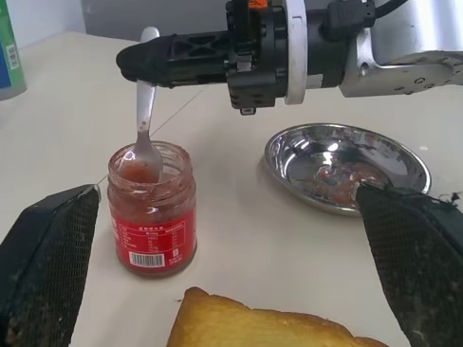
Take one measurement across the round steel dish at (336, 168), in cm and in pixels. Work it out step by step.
True size: about 13.7 cm
Edges: (263, 153), (429, 187)
Size in pixels = sqrt((429 - 263)^2 + (187 - 153)^2) = 169 px
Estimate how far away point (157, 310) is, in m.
0.233
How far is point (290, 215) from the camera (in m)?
0.306
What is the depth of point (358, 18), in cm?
18.8
